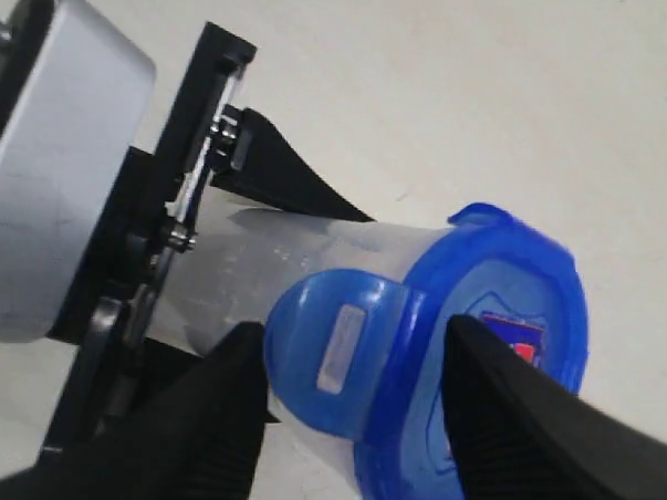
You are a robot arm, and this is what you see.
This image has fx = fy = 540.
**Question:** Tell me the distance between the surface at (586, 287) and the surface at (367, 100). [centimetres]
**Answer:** 15.7

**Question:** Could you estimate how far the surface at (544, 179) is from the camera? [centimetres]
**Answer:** 30.3

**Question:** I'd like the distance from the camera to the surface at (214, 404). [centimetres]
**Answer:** 8.6

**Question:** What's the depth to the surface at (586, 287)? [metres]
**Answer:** 0.301

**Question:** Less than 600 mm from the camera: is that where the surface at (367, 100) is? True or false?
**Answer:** true

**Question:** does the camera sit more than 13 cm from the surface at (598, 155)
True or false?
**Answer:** true

